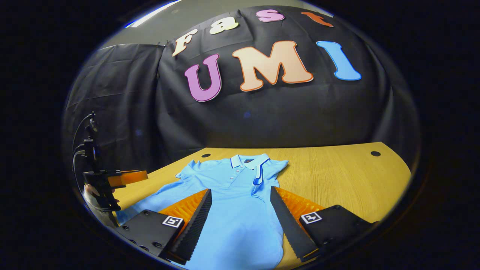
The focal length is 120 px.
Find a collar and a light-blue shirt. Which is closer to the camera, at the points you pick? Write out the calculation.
Collar: pixel (260, 158), depth: about 49.5 cm
Light-blue shirt: pixel (245, 219), depth: about 19.6 cm
Depths: 19.6 < 49.5
Closer: light-blue shirt
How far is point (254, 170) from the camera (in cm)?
41.7
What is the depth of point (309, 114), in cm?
47.9
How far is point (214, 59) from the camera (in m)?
0.554
